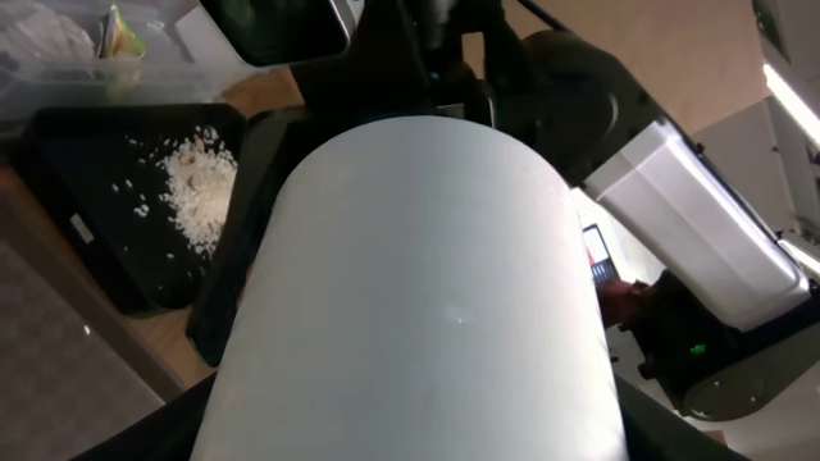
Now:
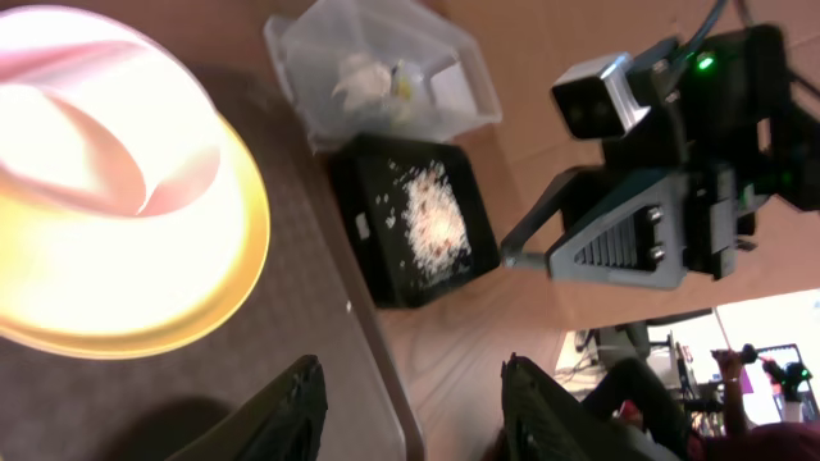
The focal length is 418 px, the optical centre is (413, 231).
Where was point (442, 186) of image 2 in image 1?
[218, 152]
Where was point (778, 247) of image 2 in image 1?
hidden
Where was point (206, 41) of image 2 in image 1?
out of view
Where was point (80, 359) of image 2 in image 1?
out of view
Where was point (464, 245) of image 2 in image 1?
hidden
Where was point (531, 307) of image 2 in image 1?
hidden
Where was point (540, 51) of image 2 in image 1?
out of view
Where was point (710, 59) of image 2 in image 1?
out of view
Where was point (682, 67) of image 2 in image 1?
out of view
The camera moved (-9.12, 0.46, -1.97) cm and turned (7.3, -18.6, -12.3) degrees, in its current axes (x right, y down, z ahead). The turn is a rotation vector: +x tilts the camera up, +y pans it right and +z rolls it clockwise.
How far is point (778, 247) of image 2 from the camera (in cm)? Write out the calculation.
Same point in image 1: hidden, so can't triangulate
Depth by eye ≈ 74.2 cm
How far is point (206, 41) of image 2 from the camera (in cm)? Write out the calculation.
Same point in image 1: out of view, so can't triangulate
Depth by eye ≈ 35.0 cm
